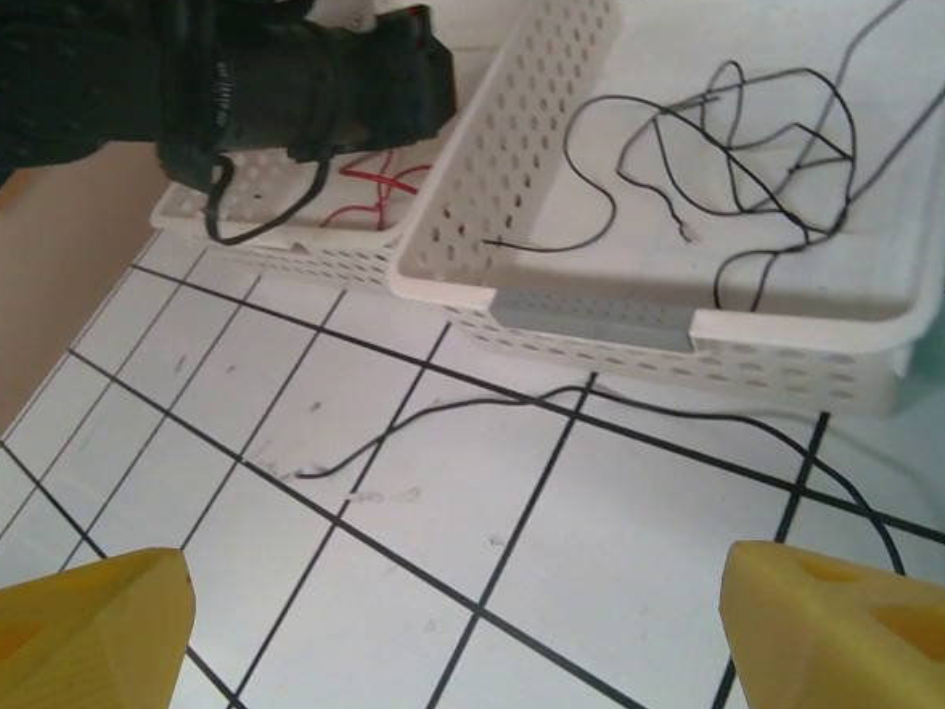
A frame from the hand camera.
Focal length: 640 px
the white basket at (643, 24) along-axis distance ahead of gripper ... 40.6 centimeters.
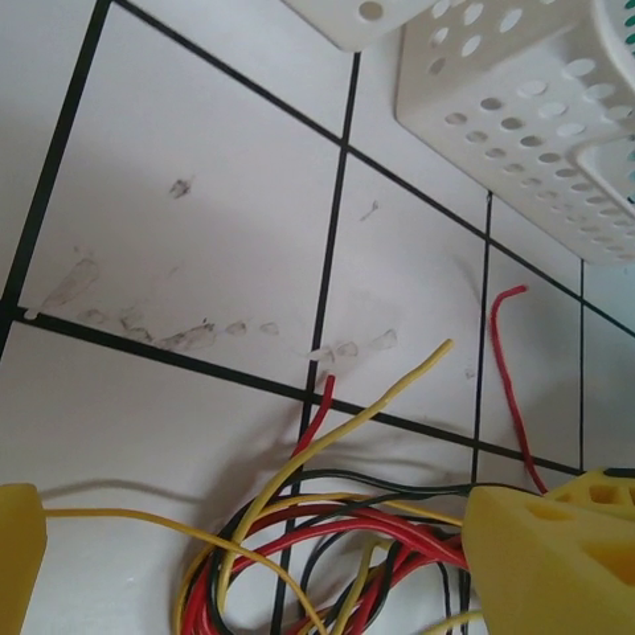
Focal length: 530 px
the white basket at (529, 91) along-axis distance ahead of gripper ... 13.6 centimeters.
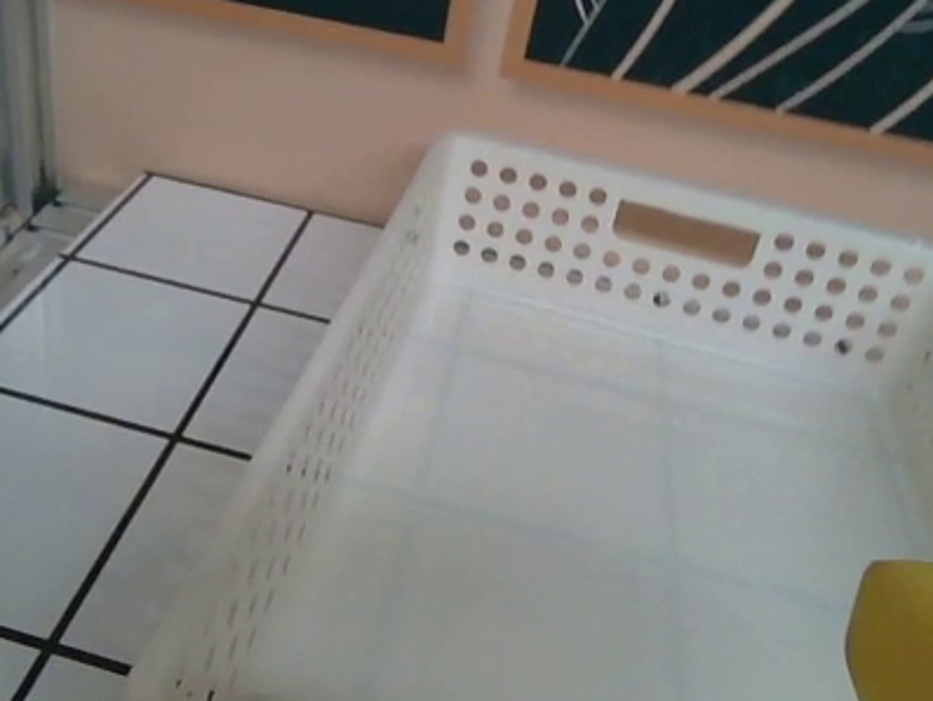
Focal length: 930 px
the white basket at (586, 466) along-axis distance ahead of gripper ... 24.1 centimeters.
